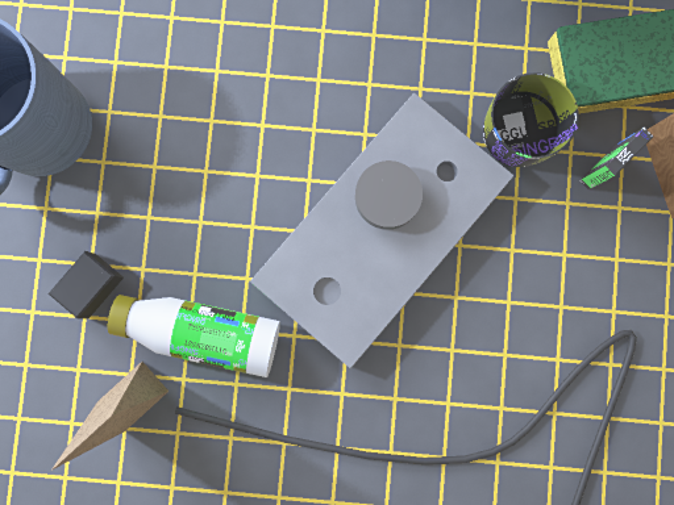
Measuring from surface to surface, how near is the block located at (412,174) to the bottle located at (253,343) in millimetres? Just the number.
8
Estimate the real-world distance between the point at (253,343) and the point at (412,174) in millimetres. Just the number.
168
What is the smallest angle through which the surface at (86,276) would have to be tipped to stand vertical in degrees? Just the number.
90
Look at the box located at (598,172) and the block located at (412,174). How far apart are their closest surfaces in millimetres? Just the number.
56
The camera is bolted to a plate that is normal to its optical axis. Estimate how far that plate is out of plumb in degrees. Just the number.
85
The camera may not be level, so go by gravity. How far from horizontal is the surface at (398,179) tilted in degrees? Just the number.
0
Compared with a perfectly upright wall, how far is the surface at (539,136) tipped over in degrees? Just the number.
90
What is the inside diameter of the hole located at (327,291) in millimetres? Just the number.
21
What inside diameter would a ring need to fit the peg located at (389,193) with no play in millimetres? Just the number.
49
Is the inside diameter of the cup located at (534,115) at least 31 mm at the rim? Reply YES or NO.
YES.
